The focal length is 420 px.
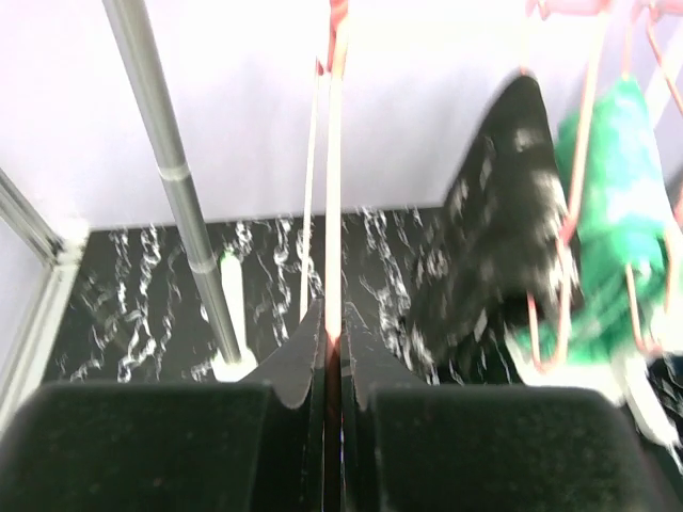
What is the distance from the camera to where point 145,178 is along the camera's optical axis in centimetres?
65.9

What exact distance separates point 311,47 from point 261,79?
0.256 feet

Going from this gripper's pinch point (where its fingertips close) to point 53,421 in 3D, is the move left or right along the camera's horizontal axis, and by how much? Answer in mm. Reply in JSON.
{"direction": "left", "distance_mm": 21}

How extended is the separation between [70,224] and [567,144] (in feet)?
2.52

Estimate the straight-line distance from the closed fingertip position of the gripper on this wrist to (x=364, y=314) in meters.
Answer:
0.50

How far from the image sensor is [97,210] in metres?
0.70

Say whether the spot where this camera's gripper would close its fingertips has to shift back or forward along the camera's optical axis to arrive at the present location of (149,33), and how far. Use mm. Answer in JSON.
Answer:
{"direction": "forward", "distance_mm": 77}

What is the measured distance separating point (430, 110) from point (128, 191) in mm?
499

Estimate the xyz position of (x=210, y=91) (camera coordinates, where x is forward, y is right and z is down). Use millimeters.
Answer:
(555, -178, -227)

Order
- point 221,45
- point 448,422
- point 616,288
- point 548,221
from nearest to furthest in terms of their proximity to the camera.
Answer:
point 448,422, point 548,221, point 616,288, point 221,45

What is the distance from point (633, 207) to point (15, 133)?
28.97 inches

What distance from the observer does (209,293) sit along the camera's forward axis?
0.41 metres

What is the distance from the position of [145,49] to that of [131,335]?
1.606 feet

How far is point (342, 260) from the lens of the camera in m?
0.71

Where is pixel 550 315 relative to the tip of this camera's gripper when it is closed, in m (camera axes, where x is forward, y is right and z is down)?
(0.114, 0.134, 0.016)

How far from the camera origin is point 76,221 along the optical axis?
714 mm

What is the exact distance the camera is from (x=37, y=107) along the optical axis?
54.3cm

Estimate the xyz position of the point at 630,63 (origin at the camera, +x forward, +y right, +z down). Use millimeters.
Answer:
(600, 419, -287)

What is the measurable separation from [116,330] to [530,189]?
58.7cm

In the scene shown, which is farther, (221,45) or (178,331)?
(178,331)

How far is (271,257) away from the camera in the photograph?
707 millimetres

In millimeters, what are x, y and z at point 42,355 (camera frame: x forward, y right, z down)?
(587, -430, 137)

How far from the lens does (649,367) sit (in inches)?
23.69

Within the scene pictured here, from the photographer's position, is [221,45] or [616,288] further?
[221,45]

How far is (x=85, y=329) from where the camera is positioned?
2.016ft

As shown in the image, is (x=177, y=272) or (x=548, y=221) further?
(x=177, y=272)

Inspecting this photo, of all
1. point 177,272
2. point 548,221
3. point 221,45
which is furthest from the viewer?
point 177,272
